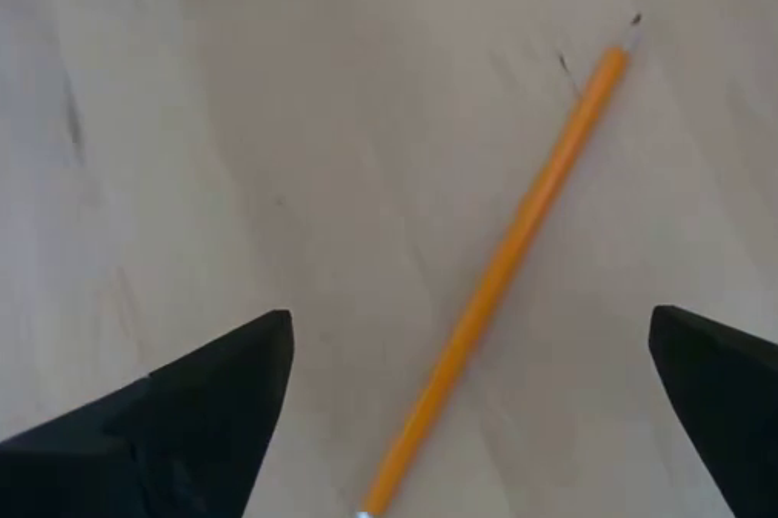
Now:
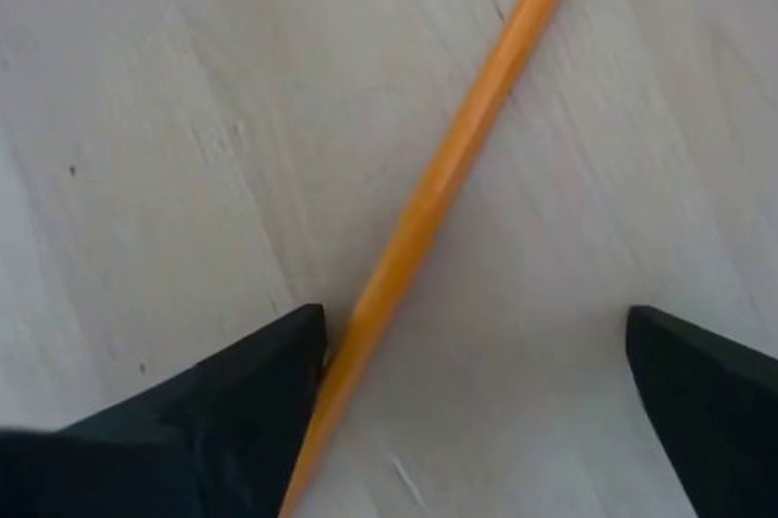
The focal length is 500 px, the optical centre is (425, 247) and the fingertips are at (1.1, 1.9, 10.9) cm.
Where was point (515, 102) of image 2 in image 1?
[586, 154]
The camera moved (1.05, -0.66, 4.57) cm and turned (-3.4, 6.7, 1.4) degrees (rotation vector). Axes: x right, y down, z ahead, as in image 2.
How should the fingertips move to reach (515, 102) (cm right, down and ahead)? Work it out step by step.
Match in image 1: (586, 154)
Lens distortion: small
Without the rotation = (586, 154) rotated by (3.4, -6.7, -1.4) degrees = (523, 123)
Parallax in y = 123 − 102 = 21 px
Pixels from centre = 123 − 247 = -124 px
Depth = (focal length × move down − pixels from centre × move ahead) ÷ parallax = (500 × (-0.66) − (-124) × 4.57) ÷ 21 = (-330 − (-566.68)) ÷ 21 = 236.68 ÷ 21 = 11.3 cm
Right of the camera = (x − centre x) × depth ÷ focal length = (515 − 425) × 11.3 ÷ 500 = 2.0 cm
Down from the camera = (y − centre y) × depth ÷ focal length = (102 − 247) × 11.3 ÷ 500 = -3.3 cm
Offset = (right, down, depth) − fingertips = (2.0, -3.3, 11.3) − (1.1, 1.9, 10.9) = (0.9, -5.2, 0.4) cm
Would the fingertips close on that exact spot? no
